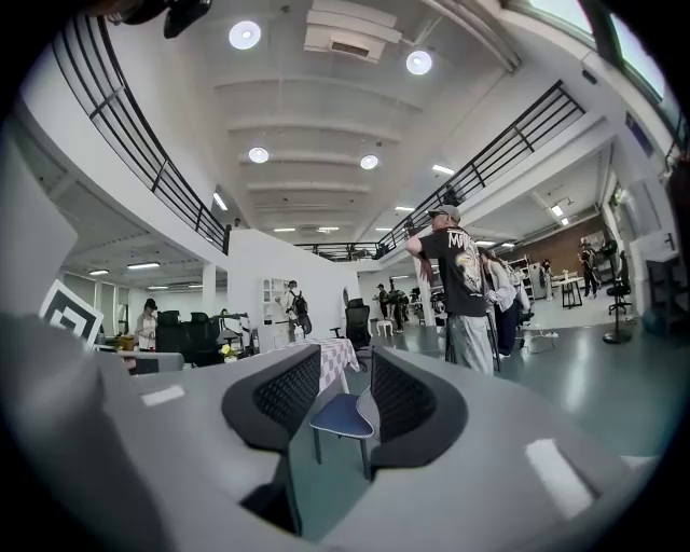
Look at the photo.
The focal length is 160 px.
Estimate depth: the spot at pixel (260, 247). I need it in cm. Roughly 340.6 cm from the viewpoint.
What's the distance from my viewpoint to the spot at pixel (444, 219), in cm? It's 105.0 cm away.
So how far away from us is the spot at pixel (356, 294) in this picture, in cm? Maybe 388.9 cm.
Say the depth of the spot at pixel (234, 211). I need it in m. It's 3.918 m away.
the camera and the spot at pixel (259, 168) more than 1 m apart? yes
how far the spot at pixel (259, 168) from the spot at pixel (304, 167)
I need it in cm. It's about 122.2 cm.
